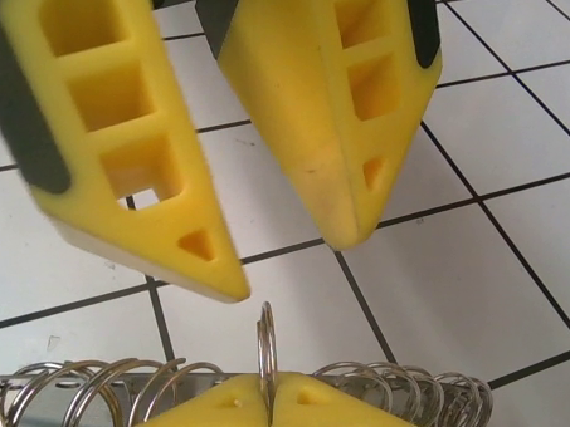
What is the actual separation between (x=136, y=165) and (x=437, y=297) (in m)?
0.218

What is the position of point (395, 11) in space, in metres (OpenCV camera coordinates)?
(0.020, -0.036, 0.091)

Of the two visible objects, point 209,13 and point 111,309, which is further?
point 111,309

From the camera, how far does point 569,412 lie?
9.32 inches

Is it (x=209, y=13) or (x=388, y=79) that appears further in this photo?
(x=209, y=13)

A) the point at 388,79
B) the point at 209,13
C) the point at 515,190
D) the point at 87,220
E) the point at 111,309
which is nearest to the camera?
the point at 87,220

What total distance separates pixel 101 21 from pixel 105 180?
0.025 meters

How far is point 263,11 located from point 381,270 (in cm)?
19.4

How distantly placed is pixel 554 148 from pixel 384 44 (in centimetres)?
30.4

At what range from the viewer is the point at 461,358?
246 millimetres

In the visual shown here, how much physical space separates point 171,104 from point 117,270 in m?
0.193

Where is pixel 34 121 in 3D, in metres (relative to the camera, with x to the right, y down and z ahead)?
(-0.035, -0.013, 0.067)

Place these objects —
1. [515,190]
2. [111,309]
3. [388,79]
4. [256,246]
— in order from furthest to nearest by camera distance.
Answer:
[515,190] → [256,246] → [111,309] → [388,79]

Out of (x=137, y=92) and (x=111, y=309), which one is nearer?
(x=137, y=92)

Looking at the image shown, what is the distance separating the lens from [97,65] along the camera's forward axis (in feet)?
0.229

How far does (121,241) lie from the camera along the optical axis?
2.95 inches

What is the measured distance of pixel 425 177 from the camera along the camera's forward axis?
1.037 ft

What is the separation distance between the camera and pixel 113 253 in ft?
0.256

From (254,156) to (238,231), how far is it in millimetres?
58

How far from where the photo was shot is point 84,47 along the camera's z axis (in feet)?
0.260

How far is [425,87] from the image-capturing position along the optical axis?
0.097 m

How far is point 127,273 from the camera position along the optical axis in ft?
0.822

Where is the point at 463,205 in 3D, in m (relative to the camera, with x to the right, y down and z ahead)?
(0.108, -0.005, 0.305)
